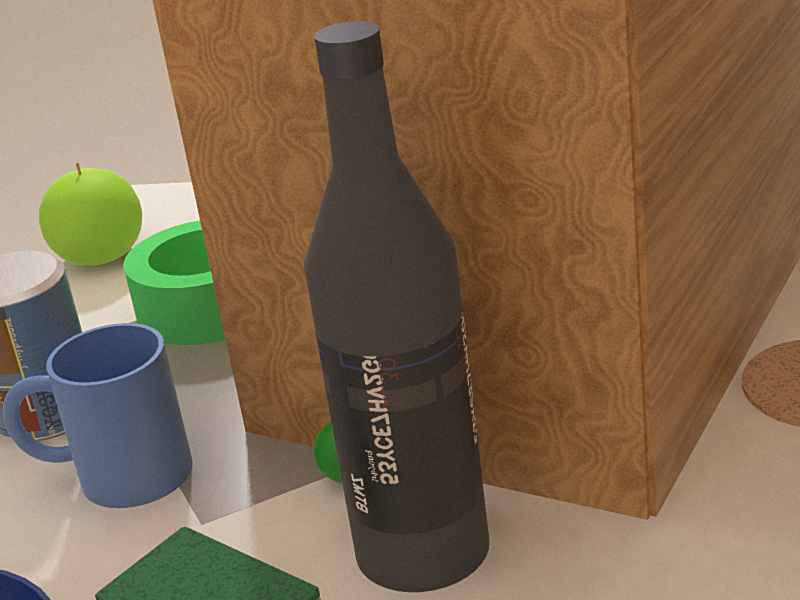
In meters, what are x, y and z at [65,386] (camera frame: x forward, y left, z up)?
(0.796, 0.196, -0.051)

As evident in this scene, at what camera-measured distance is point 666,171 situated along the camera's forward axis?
69.5 centimetres

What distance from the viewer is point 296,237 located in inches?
30.90

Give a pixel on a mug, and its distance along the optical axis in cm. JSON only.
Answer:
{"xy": [111, 416], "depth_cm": 80.0}

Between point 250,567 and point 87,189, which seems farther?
point 87,189

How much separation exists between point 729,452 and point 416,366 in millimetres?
241

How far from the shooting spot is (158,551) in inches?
29.30

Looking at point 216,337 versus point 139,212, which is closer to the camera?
point 216,337

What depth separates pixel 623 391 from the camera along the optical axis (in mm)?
726

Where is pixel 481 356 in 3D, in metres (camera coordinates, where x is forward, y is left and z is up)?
(0.762, -0.046, -0.032)

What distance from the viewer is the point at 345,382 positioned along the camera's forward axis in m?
0.678

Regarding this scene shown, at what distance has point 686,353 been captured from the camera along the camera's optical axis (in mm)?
772

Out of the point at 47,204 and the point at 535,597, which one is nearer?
the point at 535,597

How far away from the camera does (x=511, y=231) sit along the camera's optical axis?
71.0 centimetres

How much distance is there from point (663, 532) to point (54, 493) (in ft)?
1.240

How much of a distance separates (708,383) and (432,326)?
0.238 meters

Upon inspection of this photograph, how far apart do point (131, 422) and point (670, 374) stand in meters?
0.315

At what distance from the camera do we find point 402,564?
72.5cm
